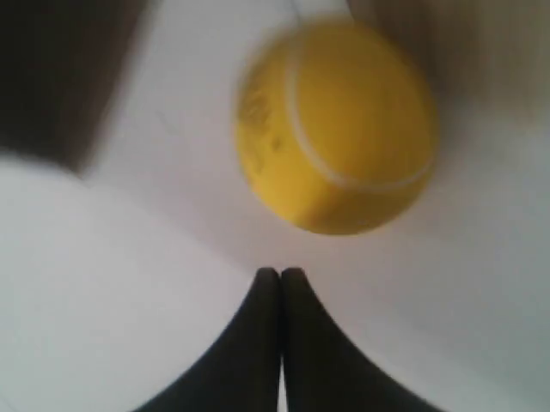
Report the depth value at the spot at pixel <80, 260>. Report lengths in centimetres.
The camera is 22 centimetres from the spot at pixel <80, 260>.
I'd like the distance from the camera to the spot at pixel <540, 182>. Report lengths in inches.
The spot at pixel <540, 182> sits about 6 inches away.
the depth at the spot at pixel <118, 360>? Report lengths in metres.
Close to 0.20 metres.
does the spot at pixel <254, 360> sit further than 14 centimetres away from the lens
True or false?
false
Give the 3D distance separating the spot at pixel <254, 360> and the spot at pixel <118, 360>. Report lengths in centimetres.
About 16 centimetres apart.
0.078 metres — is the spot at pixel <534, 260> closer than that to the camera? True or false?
false
